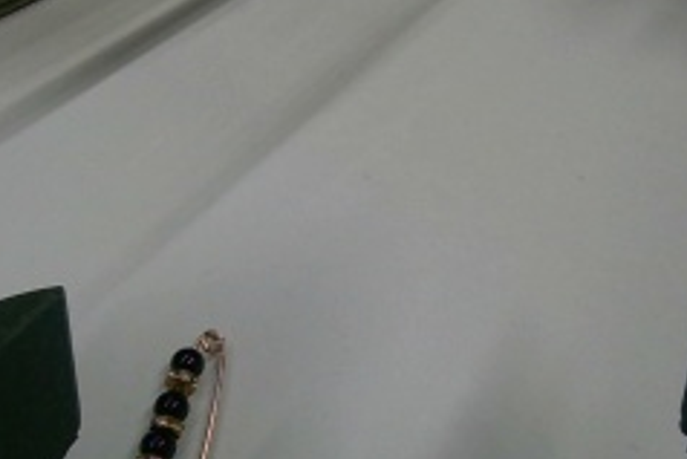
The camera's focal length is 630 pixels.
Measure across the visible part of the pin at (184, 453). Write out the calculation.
Actual size ≈ 1.4 cm
Edge pixels: (144, 445), (206, 458)
Size in the image = √((206 − 144)² + (458 − 445)²) = 63 px
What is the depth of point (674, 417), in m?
0.152
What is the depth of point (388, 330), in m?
0.161
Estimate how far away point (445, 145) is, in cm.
20.7
